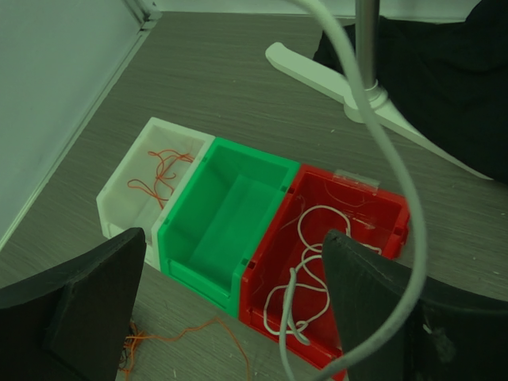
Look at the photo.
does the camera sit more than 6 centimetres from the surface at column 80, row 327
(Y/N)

Y

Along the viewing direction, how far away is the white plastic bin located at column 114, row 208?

47.2 centimetres

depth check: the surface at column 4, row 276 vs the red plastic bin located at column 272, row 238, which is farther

the surface at column 4, row 276

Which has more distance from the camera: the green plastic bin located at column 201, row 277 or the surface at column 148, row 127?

the surface at column 148, row 127

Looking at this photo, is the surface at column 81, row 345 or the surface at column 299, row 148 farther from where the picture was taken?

the surface at column 299, row 148

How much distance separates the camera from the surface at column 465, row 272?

35.4 centimetres

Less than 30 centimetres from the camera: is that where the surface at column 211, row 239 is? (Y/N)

N

